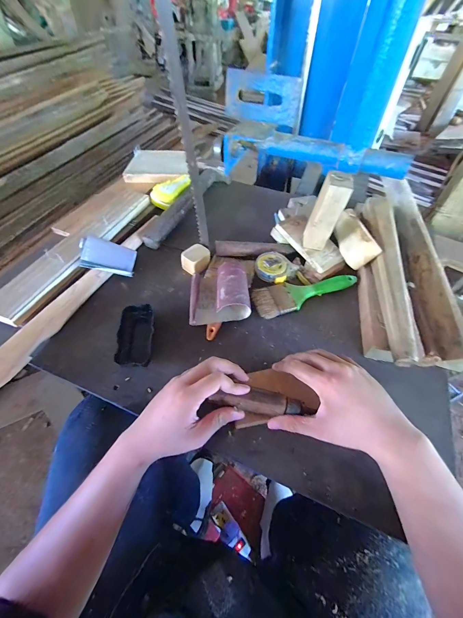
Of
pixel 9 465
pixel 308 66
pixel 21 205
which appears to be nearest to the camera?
pixel 308 66

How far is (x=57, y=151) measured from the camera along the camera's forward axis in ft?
4.356

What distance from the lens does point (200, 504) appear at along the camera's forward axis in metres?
0.671

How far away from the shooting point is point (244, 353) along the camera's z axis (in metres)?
0.415

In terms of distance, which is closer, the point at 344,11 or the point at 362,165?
the point at 362,165

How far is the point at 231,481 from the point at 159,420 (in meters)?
0.636

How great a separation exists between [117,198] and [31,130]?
111.1 cm

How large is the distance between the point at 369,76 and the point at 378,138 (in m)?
0.156

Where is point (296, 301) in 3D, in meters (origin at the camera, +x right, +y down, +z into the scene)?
(0.114, -0.013, 0.460)

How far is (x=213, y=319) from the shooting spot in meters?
0.440

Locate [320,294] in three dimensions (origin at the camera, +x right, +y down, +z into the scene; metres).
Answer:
(0.165, -0.027, 0.485)

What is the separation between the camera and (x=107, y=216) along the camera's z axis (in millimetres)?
568

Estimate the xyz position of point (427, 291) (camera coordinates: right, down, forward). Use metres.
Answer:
(0.349, -0.032, 0.466)

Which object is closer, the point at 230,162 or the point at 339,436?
the point at 339,436

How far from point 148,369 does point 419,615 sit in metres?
0.462

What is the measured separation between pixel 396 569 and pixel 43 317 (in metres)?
0.610

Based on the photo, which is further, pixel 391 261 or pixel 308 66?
pixel 308 66

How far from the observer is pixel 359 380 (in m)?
0.301

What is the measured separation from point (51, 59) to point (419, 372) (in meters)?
2.069

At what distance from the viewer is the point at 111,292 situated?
0.484m

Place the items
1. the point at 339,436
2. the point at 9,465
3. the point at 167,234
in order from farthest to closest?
the point at 9,465
the point at 167,234
the point at 339,436

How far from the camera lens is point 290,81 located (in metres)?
0.315

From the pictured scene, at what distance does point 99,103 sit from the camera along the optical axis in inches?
57.90
